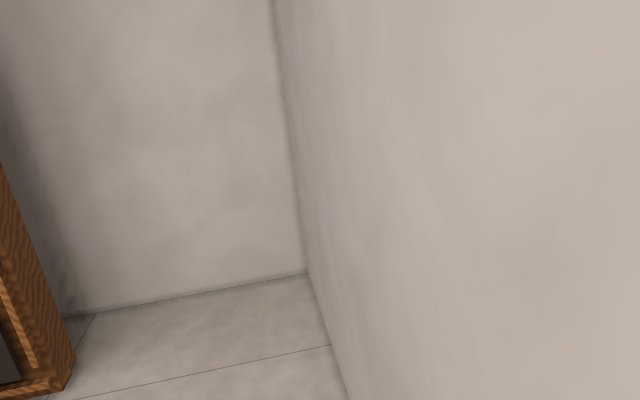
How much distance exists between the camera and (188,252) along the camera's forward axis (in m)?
2.034

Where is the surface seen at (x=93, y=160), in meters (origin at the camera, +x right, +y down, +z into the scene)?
(-1.019, -0.178, 1.810)

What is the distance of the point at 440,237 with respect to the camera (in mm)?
437

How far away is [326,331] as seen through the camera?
5.645 ft

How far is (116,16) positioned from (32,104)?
20.33 inches

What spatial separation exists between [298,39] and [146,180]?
1.080m

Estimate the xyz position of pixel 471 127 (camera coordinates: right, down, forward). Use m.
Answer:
(0.128, -0.061, 0.340)

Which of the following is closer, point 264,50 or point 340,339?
point 340,339

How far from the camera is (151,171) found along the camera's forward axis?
1873 mm

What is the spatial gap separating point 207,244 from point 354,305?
4.021ft

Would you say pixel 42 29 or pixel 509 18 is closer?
pixel 509 18

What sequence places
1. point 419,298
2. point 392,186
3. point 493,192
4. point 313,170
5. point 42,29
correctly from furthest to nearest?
point 42,29
point 313,170
point 392,186
point 419,298
point 493,192

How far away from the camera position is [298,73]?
1.324 meters

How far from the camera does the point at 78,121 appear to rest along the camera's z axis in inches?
68.82

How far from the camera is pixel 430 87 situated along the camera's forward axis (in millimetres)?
403

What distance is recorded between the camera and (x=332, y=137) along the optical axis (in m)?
0.936

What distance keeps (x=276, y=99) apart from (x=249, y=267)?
2.881ft

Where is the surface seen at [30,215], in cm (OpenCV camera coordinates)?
(-132.1, 7.1, 183.6)

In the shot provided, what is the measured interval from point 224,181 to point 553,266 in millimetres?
1799

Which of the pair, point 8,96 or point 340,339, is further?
point 8,96

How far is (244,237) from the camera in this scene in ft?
6.772

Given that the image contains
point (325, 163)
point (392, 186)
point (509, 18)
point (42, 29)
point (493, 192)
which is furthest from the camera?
point (42, 29)

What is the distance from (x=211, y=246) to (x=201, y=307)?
303mm
